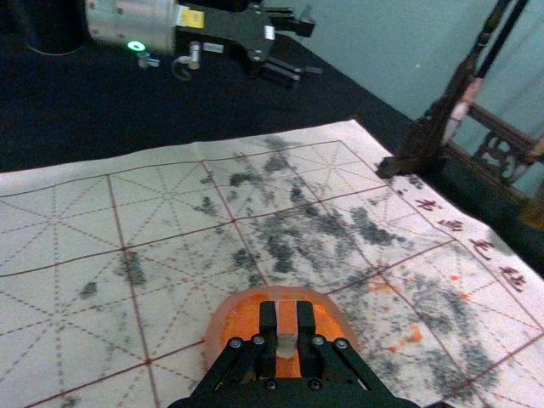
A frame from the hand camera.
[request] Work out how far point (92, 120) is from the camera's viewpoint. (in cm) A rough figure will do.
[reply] 41 centimeters.
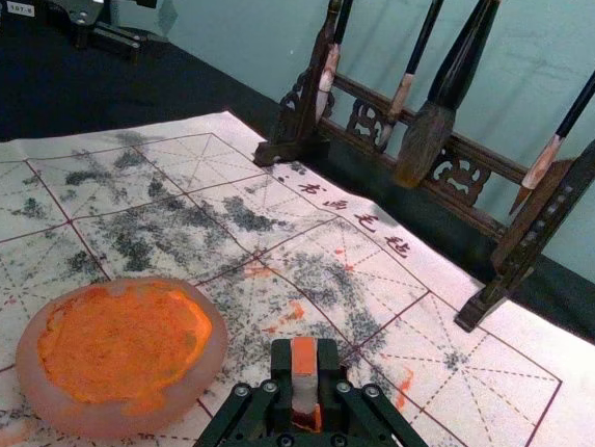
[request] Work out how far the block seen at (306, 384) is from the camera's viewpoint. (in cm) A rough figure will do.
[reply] 15 centimeters.
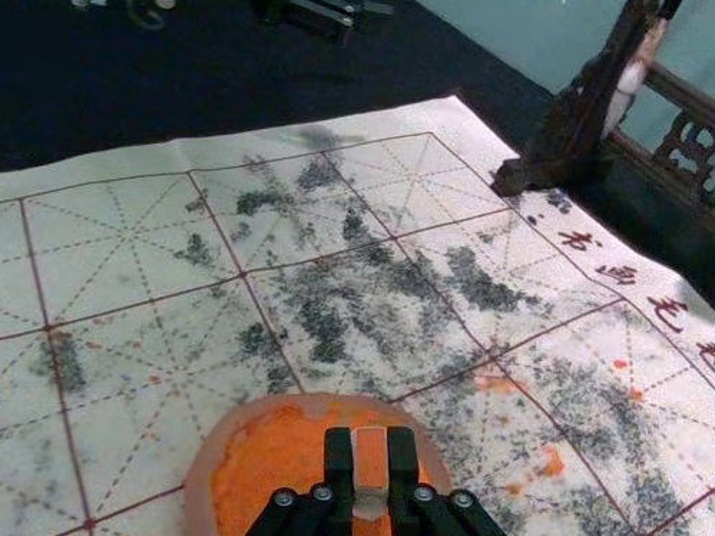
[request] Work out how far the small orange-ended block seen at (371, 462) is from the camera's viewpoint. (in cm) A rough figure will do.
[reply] 15 centimeters.
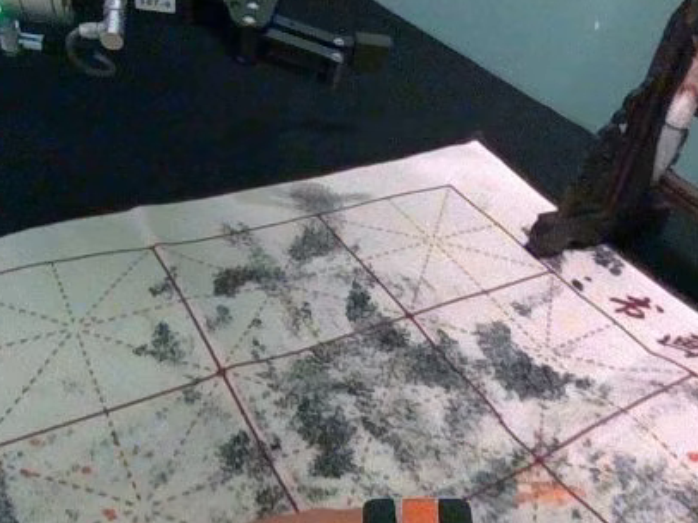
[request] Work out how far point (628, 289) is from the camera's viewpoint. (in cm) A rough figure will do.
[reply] 37 centimeters.
